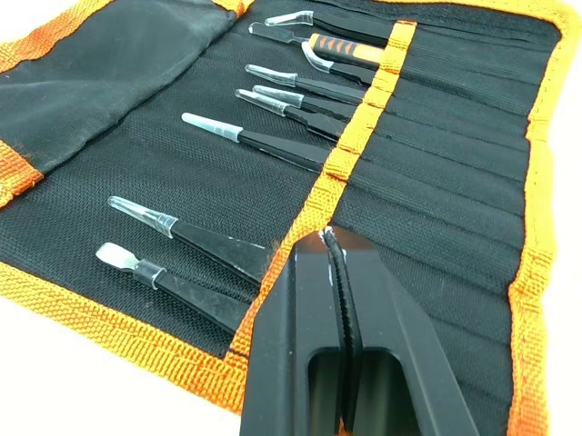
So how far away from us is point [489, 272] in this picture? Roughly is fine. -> 11 cm
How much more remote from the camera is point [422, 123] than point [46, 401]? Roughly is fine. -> 6 cm
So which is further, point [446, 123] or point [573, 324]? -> Point [446, 123]
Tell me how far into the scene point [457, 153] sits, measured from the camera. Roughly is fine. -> 13 cm
